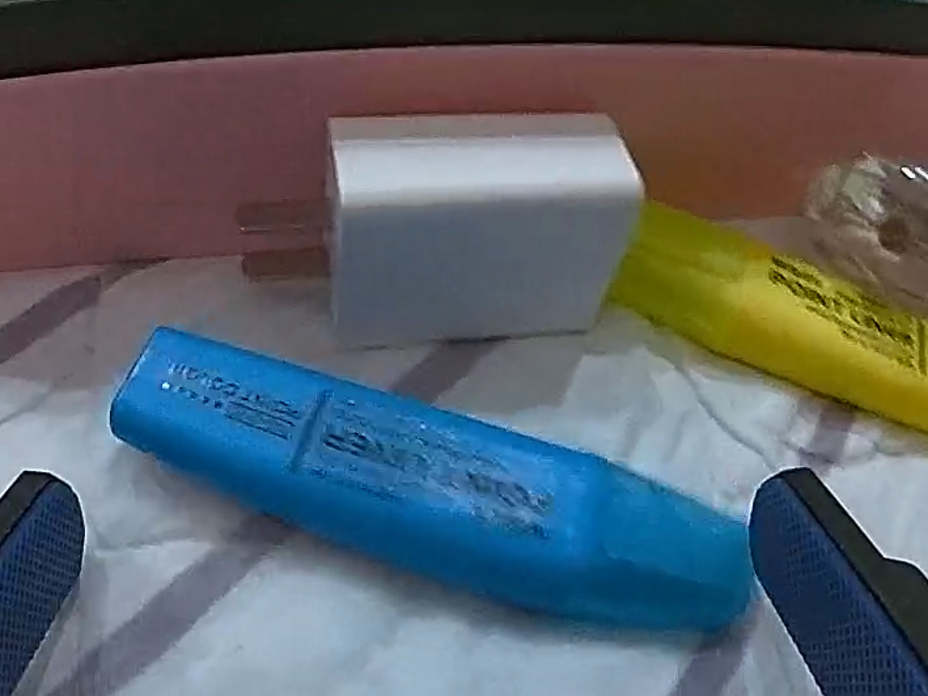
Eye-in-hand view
Prompt: Does the white charger at (461,226) span more than 11 centimeters in width?
[a] No
[b] Yes
Response: [a] No

Prompt: Given the yellow highlighter at (700,279), is the blue highlighter at (431,492) left or right of it in the image?
[a] left
[b] right
Response: [a] left

Prompt: hey, in this photo is the yellow highlighter at (700,279) on the left or right side of the white charger at (461,226)?
[a] left
[b] right
Response: [b] right

